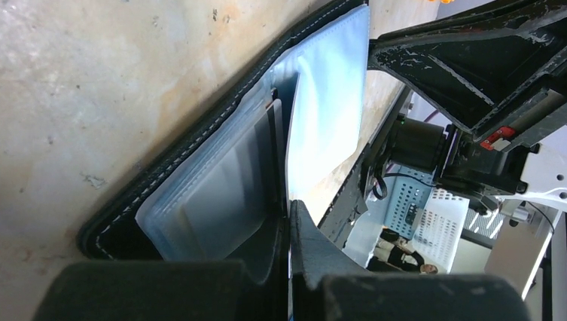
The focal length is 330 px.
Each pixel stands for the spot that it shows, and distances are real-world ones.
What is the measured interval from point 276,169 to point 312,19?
65 millimetres

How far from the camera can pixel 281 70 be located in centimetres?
12.5

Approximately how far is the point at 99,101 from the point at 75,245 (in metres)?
0.034

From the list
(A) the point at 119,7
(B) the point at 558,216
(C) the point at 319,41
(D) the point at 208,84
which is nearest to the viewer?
(A) the point at 119,7

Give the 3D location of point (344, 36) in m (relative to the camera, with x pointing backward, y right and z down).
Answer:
(-0.152, 0.029, -0.058)

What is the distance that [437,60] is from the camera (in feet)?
0.621

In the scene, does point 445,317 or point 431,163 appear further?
point 431,163

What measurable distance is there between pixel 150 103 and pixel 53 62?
0.079 feet

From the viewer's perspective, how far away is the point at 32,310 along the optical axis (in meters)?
0.071

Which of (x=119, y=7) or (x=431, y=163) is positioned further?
(x=431, y=163)

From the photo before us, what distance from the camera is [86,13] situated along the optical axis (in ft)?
0.203

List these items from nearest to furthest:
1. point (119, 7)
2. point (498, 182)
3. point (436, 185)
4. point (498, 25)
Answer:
1. point (119, 7)
2. point (498, 25)
3. point (498, 182)
4. point (436, 185)

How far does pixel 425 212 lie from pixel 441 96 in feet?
2.080

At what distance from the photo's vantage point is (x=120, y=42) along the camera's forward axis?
7.0 cm

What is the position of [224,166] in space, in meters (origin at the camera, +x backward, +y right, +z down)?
(-0.105, -0.019, 0.002)

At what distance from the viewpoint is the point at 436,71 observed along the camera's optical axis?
0.194m

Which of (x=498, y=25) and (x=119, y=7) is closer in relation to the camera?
(x=119, y=7)

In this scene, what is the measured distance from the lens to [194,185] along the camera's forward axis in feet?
0.310

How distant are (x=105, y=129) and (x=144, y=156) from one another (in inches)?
0.57

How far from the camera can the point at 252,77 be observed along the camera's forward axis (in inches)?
4.45

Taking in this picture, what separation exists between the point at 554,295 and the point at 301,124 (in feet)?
17.362

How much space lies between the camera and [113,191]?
0.263 feet

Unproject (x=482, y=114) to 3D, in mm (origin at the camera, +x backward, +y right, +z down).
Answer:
(-189, 118, -27)
